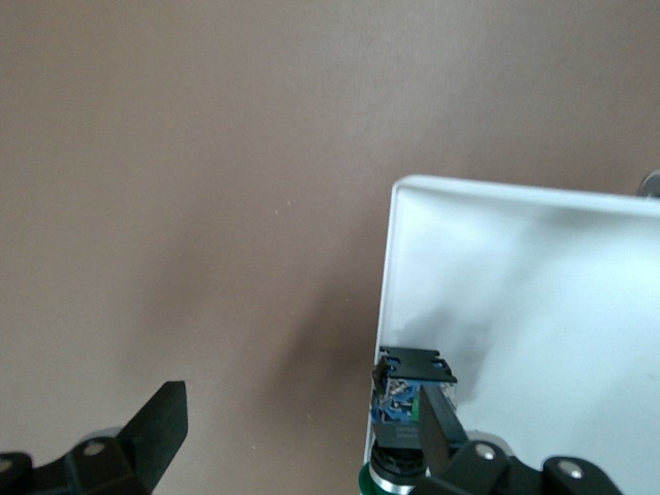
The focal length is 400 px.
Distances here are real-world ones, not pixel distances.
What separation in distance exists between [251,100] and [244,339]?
18.5 cm

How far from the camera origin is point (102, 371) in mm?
364

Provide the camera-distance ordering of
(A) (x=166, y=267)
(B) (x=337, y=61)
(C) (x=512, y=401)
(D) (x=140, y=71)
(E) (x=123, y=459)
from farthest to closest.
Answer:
(A) (x=166, y=267)
(D) (x=140, y=71)
(B) (x=337, y=61)
(C) (x=512, y=401)
(E) (x=123, y=459)

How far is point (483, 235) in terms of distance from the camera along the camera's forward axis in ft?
0.660

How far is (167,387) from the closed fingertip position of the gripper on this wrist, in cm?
5.4

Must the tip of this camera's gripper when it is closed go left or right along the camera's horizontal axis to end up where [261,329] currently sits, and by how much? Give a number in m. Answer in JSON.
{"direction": "left", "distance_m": 0.046}

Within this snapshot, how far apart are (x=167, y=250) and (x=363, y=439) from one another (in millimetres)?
222

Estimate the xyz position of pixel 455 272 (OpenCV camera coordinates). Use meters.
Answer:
(0.063, 0.012, 0.206)

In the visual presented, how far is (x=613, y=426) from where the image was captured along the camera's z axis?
0.727 ft

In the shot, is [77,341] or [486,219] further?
[77,341]

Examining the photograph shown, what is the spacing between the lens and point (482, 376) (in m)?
0.224

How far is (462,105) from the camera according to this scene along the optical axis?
25.5 cm

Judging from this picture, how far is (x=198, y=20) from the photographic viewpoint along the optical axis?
0.275 meters

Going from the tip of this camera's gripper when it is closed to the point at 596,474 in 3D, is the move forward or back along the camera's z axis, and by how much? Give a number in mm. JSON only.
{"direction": "back", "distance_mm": 69}

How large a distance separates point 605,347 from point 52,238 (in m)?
0.415

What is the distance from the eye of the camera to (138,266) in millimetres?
330

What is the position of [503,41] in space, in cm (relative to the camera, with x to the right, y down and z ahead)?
(10.5, -12.7, 24.2)

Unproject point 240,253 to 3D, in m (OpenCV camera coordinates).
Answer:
(-0.071, 0.003, 0.309)

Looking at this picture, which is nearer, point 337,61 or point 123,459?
point 123,459

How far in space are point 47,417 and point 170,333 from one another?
0.178 metres

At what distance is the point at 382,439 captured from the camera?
17.8 cm

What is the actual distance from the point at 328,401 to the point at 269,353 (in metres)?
0.062

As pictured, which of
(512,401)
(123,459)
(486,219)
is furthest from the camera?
(512,401)

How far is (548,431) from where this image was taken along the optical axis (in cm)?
22.8

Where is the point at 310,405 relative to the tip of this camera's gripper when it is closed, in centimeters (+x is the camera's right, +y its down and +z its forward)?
(-0.7, 6.9, 16.4)

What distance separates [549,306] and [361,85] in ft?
0.583
